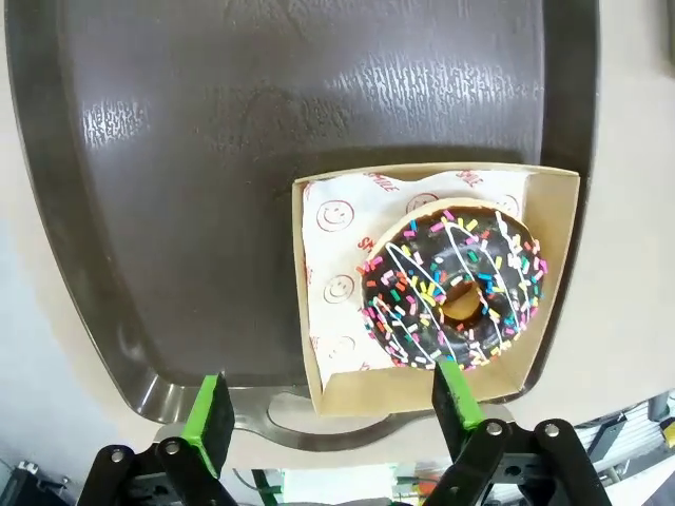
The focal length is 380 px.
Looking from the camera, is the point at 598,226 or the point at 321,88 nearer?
the point at 321,88

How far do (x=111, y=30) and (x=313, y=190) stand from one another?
13.3 cm

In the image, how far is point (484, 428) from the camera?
0.090 metres

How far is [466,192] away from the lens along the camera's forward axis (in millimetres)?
174

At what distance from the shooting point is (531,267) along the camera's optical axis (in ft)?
0.546

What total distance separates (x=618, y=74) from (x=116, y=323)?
339 millimetres

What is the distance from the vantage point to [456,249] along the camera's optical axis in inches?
6.29

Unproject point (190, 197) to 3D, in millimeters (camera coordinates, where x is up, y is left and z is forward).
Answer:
(31, 75, 185)

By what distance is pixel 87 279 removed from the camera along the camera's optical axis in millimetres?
191

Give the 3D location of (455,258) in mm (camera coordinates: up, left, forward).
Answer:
(0, -52, 161)

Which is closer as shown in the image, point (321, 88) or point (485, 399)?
point (321, 88)

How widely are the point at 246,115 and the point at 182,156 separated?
0.039 m

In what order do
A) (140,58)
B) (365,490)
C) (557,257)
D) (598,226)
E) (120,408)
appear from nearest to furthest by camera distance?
1. (140,58)
2. (557,257)
3. (598,226)
4. (120,408)
5. (365,490)

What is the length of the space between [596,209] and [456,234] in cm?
11.6

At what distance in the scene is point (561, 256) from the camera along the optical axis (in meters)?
0.172

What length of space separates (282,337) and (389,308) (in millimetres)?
86

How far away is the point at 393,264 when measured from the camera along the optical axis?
6.53 inches

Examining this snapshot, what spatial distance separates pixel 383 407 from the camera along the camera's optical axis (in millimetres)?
215

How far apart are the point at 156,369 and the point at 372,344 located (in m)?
0.153

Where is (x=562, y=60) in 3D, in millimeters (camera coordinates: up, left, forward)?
(97, -111, 147)

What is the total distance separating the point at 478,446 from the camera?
3.27 inches

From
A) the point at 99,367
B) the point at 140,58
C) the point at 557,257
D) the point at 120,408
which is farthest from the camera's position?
the point at 120,408
